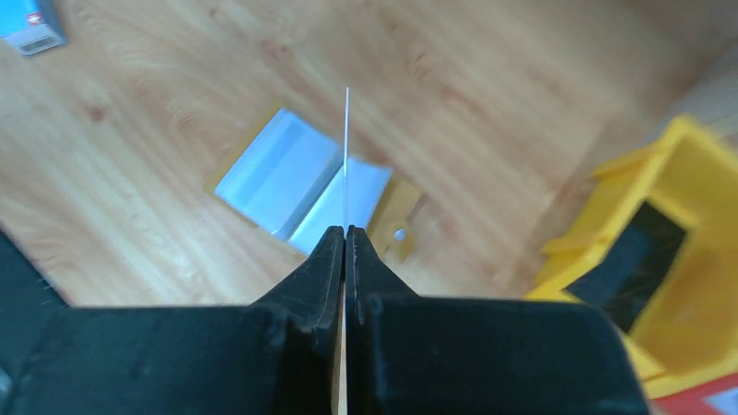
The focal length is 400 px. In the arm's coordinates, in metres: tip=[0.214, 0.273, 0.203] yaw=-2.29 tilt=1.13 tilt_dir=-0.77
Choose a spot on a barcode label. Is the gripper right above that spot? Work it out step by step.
Barcode label: at (47, 41)
Going straight down, the gripper lands at: (319, 270)
Error right in the image ≈ -0.243 m
Error up in the image ≈ 0.198 m
Image right, in the arm's axes = (cos(yaw), sin(yaw)) = (cos(-2.29), sin(-2.29)) = (-0.659, -0.752)
Image up, in the arm's axes = (-sin(yaw), cos(yaw)) = (0.752, -0.659)
Move = error right × image right + error up × image up = -0.243 × (-0.659, -0.752) + 0.198 × (0.752, -0.659) = (0.309, 0.052) m
Target = tip + move = (0.214, 0.273) + (0.309, 0.052) = (0.523, 0.325) m
Length of the move = √(0.309² + 0.052²) = 0.313 m
Lined up (within 0.02 m)? 0.313 ≥ 0.02, so no
